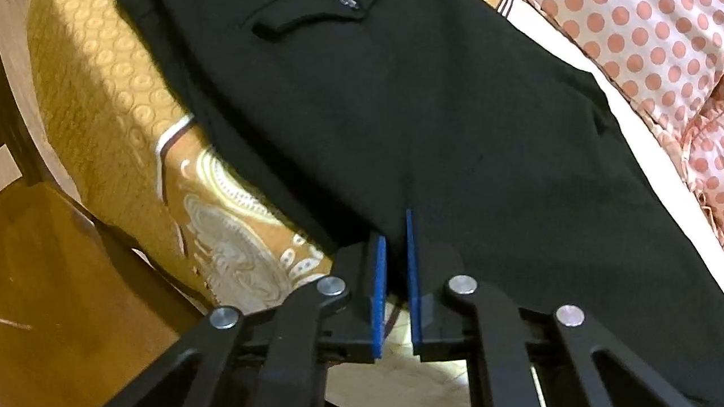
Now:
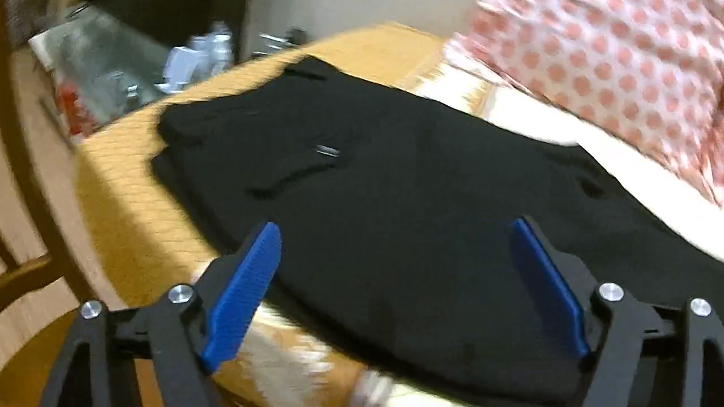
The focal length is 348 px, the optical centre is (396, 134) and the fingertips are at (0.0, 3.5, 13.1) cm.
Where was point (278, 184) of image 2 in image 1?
[283, 27]
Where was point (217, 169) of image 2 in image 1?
out of view
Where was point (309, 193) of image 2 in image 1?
[315, 44]
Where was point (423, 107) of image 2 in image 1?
out of view
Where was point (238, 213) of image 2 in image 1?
[228, 56]
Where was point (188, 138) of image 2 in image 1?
out of view
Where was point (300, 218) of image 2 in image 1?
[303, 69]
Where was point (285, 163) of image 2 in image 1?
[295, 3]
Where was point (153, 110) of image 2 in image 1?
out of view
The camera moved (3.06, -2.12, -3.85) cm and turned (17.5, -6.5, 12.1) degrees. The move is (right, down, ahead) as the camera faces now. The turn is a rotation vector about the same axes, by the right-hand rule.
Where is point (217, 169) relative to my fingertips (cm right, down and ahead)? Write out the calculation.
Same point in image 1: out of view, so can't triangulate
Estimated depth ~ 19.0 cm
Right of the camera ~ -10.8 cm
Down from the camera ~ 2.1 cm
Offset = (right, down, depth) - fingertips = (-10.8, 2.1, 19.0) - (0.0, 3.5, 13.1) = (-10.8, -1.4, 5.9) cm
Would closing now pinch that exact spot? no
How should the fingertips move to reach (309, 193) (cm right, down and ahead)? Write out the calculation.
Same point in image 1: (315, 44)
Lens distortion: small
Corrected for the turn = (315, 44) rotated by (-17.5, 6.5, -12.1) degrees = (352, 166)
Disparity in x = 352 - 309 = 43 px
Pixels from centre = 352 - 396 = -44 px
Depth = (focal length * move right - pixels from centre * move ahead) / disparity = (348 * 3.06 - (-44) * (-3.85)) / 43 = (1064.88 - 169.4) / 43 = 895.48 / 43 = 20.8 cm
Right of the camera ~ -5.4 cm
Down from the camera ~ 3.6 cm
Offset = (right, down, depth) - fingertips = (-5.4, 3.6, 20.8) - (0.0, 3.5, 13.1) = (-5.4, 0.1, 7.7) cm
Would closing now pinch that exact spot? no
